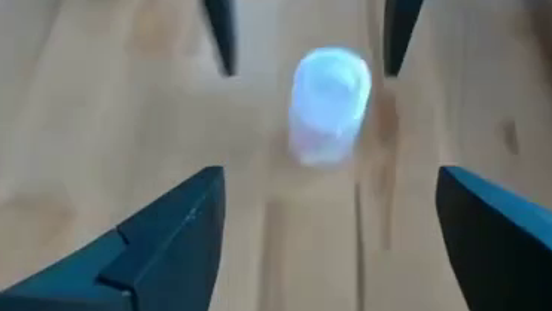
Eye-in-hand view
How far away does pixel (40, 85) sit from the point where this was shot? -> approximately 26.4 centimetres
What is the distance between the bottle @ (329, 106) and pixel (118, 133), measured point to point? -> approximately 12.0 centimetres
How far is pixel (118, 133) from where the picture was taken? -> approximately 25.1 centimetres
